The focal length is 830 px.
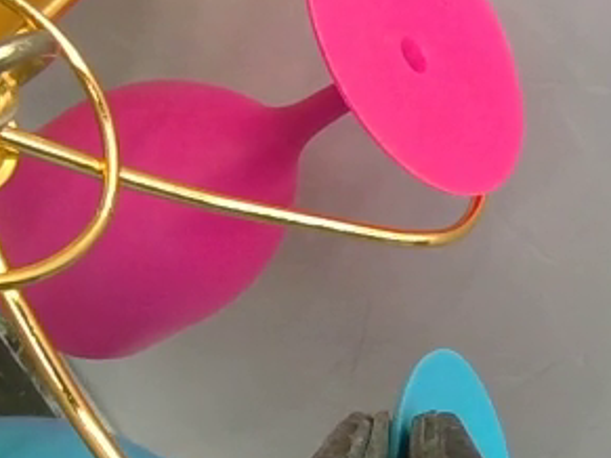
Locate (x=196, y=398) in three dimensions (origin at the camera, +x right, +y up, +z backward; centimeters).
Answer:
(-5.8, -9.2, -45.7)

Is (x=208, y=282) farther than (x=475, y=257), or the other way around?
(x=475, y=257)

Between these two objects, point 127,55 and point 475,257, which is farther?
point 127,55

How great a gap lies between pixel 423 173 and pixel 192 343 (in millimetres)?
279

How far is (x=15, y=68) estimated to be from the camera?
0.467 feet

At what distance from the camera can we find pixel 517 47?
0.855 feet

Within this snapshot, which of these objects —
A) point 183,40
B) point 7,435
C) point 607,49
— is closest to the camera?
point 7,435

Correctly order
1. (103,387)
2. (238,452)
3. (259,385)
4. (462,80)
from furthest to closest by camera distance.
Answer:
(103,387), (238,452), (259,385), (462,80)

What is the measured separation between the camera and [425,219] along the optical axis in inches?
12.34

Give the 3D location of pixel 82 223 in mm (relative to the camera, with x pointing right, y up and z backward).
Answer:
(-61, 1, -245)

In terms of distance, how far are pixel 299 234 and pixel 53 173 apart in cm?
12.8

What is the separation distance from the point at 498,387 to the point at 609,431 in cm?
4.8

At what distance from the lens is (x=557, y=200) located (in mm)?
272

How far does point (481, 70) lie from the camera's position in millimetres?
217

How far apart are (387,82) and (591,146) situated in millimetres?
97

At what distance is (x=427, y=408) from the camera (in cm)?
15.0

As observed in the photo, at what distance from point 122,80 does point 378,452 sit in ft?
0.963

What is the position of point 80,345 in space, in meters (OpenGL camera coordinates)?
(-0.072, -0.038, -0.279)

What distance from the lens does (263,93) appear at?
336mm

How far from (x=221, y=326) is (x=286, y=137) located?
0.201 meters

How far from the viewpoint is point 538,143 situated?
10.57 inches

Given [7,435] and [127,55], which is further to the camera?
[127,55]

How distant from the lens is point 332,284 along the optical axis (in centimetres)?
35.9
